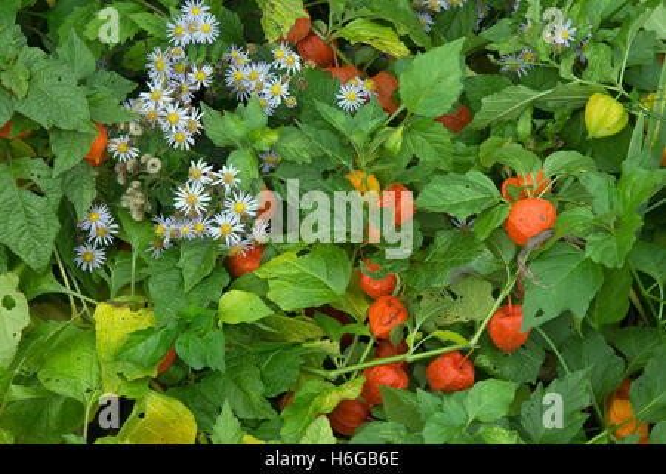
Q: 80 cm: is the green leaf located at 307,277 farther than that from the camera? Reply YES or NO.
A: YES
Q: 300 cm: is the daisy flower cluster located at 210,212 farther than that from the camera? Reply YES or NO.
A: NO
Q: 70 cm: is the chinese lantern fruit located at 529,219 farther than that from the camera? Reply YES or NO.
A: YES
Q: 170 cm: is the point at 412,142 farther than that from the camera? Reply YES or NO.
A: NO
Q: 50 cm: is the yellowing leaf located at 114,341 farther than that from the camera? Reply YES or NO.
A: YES
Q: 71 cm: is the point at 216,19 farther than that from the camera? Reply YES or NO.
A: YES
